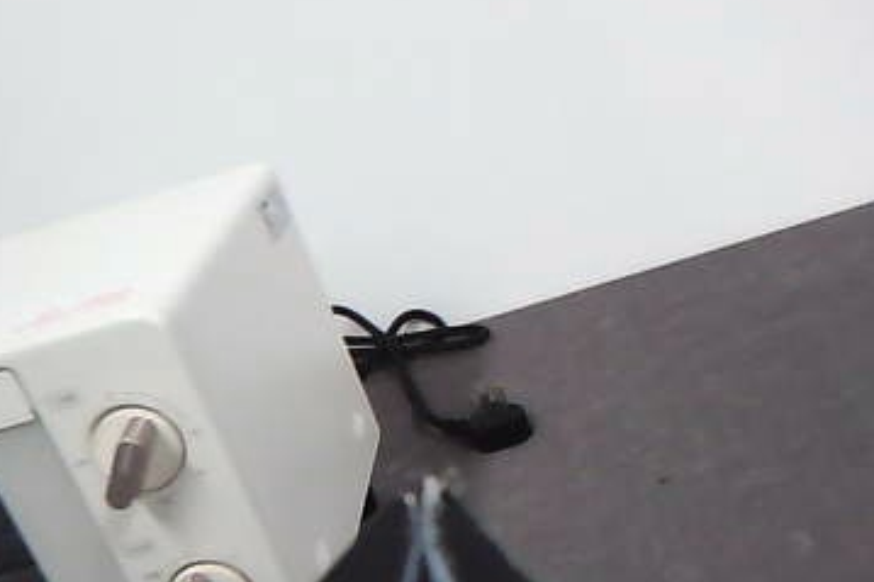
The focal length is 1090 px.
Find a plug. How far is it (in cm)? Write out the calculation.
Location: (500, 422)
Edges: (474, 447), (517, 404)
Apparent size = √((517 - 474)² + (447 - 404)²) = 61 px
Physical size ≈ 3.6 cm
Distance from the camera = focal length · physical size / apparent size = 1090 · 3.6 / 61 = 64.3 cm
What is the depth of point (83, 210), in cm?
81.8
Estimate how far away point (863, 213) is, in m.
0.789
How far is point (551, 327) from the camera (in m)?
0.784
